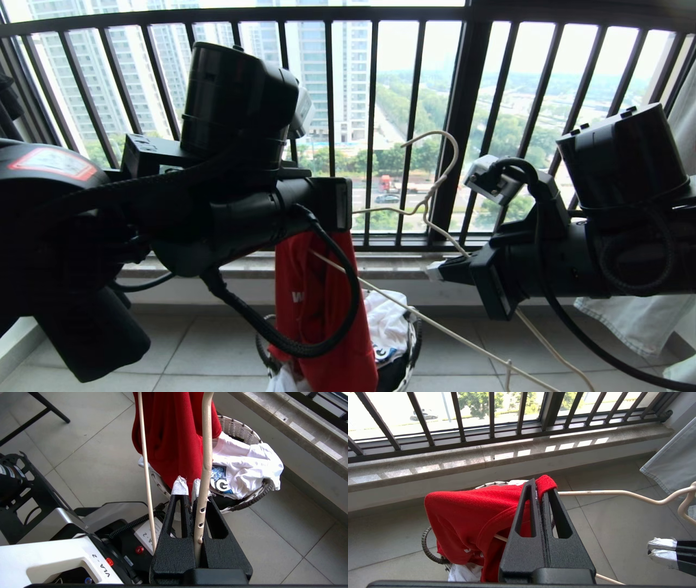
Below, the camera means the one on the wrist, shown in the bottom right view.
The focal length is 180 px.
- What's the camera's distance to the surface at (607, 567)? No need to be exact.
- The surface at (607, 567) sits about 903 millimeters away.
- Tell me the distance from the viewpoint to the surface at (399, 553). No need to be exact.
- 822 millimeters.
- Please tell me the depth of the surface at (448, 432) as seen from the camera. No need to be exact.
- Roughly 758 millimeters from the viewpoint.
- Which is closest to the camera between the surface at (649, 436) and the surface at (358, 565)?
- Should be the surface at (358, 565).
